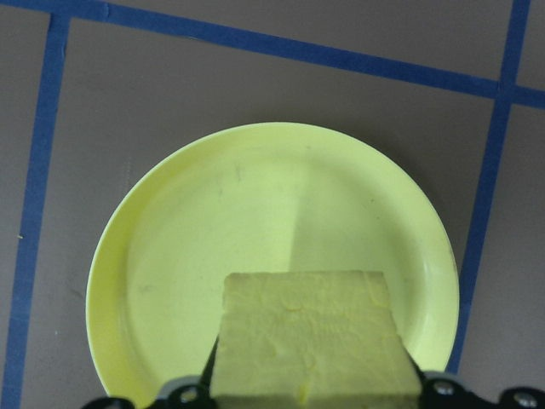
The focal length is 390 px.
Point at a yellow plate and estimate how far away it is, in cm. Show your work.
Pixel: (278, 196)
Edge pixels: (89, 277), (445, 235)
Size in the image = √((445 − 89)² + (277 − 235)²) = 358 px
True size ≈ 17.8 cm
Distance = focal length × true size ÷ size in the image = 390 × 17.8 ÷ 358 = 19.4 cm
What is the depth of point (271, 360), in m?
0.12
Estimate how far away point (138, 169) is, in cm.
20.4
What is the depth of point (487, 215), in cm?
22.2
